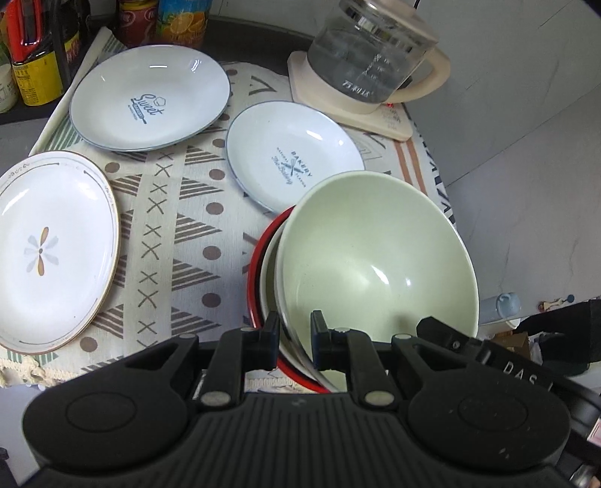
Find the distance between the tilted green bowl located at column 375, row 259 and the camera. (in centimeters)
From where the picture was taken, the tilted green bowl located at column 375, row 259 is about 21 cm away.

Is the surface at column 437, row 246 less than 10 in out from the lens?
Yep.

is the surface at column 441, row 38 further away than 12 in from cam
Yep.

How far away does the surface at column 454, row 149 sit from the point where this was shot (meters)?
From the lens, the surface at column 454, row 149 is about 0.78 m away.

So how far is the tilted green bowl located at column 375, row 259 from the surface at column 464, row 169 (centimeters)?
As the crow flies, the tilted green bowl located at column 375, row 259 to the surface at column 464, row 169 is 95 cm.

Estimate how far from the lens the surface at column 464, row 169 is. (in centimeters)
From the lens, the surface at column 464, row 169 is about 90 cm away.

